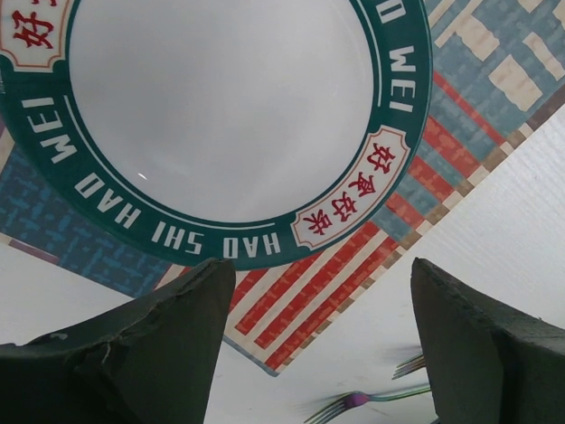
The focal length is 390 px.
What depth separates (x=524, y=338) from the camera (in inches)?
2.70

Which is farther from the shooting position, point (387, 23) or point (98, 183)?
point (98, 183)

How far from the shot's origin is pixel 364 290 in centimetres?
26.6

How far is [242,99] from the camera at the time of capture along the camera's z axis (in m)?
0.20

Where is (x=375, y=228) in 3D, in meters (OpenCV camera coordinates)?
(0.060, 0.010, 0.249)

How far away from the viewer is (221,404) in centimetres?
35.1

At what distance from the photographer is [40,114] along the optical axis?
7.77 inches

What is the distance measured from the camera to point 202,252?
238 mm

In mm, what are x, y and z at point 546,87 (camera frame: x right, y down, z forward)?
(146, -69, 202)

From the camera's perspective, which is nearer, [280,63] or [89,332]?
[89,332]

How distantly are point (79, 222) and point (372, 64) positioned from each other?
7.60 inches

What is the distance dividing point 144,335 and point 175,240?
6.27 inches

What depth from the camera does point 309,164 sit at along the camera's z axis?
22.2 cm

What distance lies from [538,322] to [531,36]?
175 mm

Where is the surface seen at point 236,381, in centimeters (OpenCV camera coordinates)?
(-3.8, 14.4, 33.5)

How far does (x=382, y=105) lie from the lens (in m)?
0.20

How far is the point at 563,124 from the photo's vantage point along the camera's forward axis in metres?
0.22

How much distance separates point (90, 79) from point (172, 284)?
0.13 m

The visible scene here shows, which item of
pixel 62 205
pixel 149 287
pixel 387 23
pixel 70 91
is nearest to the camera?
pixel 387 23

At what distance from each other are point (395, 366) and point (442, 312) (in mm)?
259

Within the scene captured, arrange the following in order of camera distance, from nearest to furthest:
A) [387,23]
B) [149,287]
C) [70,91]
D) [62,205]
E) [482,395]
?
[482,395], [387,23], [70,91], [62,205], [149,287]

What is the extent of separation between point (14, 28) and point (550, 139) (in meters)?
0.28

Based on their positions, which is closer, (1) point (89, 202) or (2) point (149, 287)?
(1) point (89, 202)
